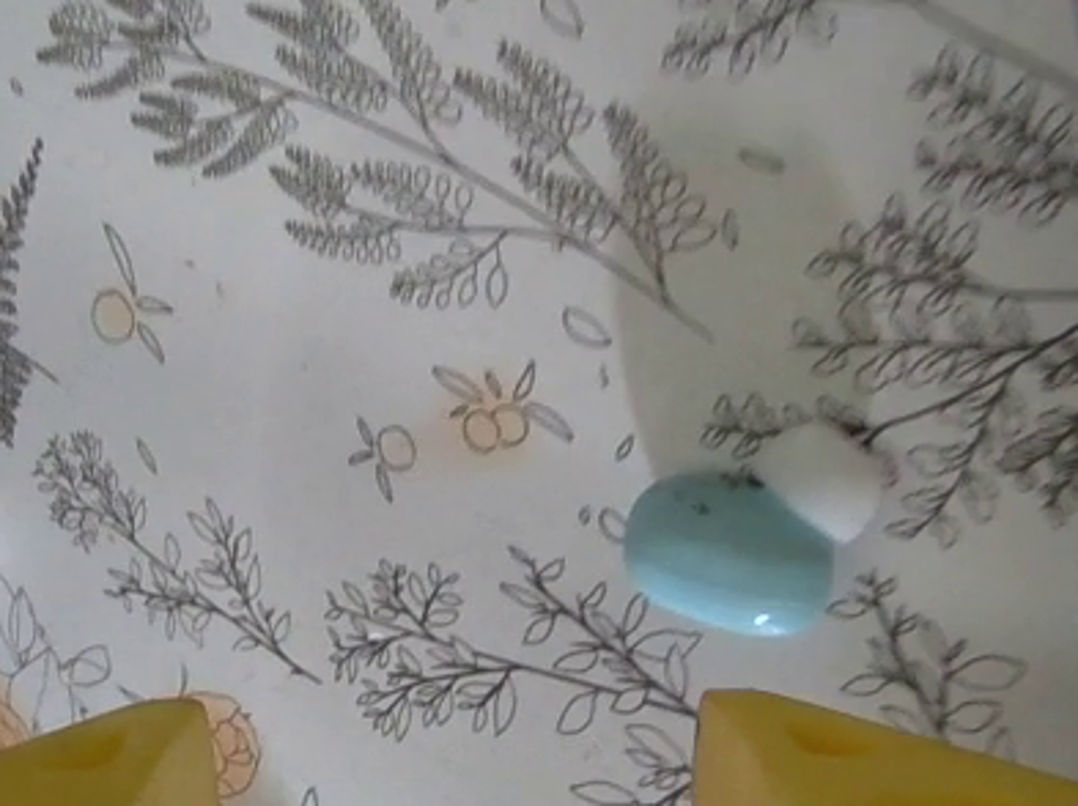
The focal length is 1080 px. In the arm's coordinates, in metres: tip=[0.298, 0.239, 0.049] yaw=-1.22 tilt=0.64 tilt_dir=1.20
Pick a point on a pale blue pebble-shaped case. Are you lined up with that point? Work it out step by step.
Pale blue pebble-shaped case: pixel (717, 546)
Going straight down, the gripper lands at: (609, 627)
Offset right in the picture ≈ 0.017 m
Offset up in the picture ≈ 0.013 m
Picture right, in the arm's axes = (cos(yaw), sin(yaw)) = (cos(-1.22), sin(-1.22)) = (0.344, -0.939)
Picture up, in the arm's axes = (-sin(yaw), cos(yaw)) = (0.939, 0.344)
Move = offset right * picture right + offset up * picture up = 0.017 * (0.344, -0.939) + 0.013 * (0.939, 0.344) = (0.018, -0.011) m
New position = tip + move = (0.298, 0.239) + (0.018, -0.011) = (0.316, 0.228) m
Distance to move = sqrt(0.018^2 + (-0.011)^2) = 0.021 m
Lined up (within 0.02 m)? 0.021 >= 0.02, so no
